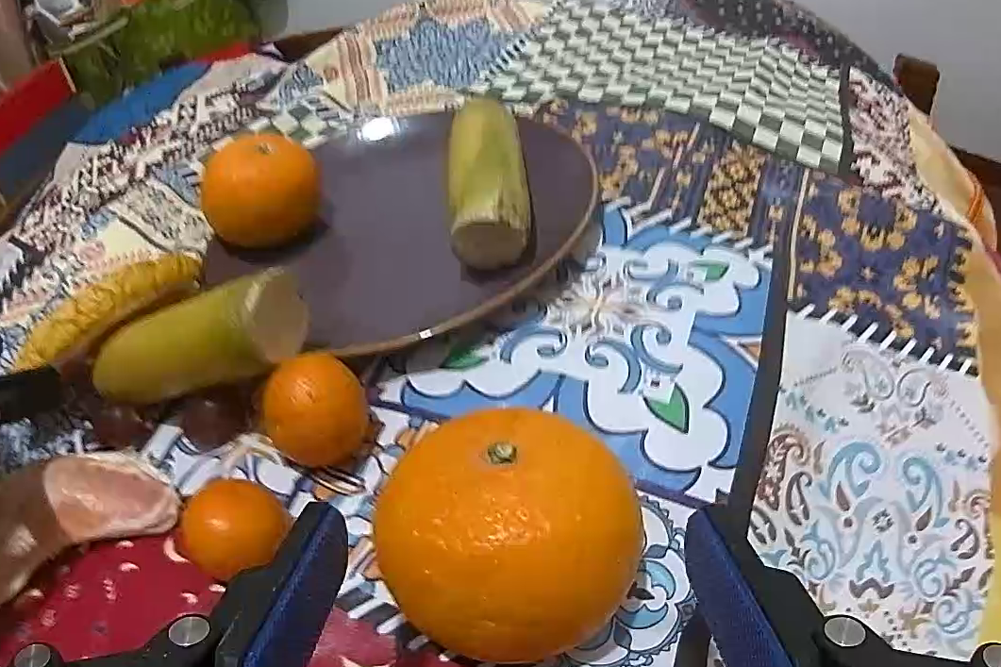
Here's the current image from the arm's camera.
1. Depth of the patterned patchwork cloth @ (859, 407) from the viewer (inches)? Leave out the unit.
7.7
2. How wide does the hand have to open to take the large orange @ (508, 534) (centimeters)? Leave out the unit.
6.3
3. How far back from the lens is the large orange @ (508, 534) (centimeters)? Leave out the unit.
12.0
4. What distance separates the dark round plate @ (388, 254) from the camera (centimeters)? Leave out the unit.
26.1
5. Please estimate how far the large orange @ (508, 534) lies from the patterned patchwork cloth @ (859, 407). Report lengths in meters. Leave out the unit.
0.154
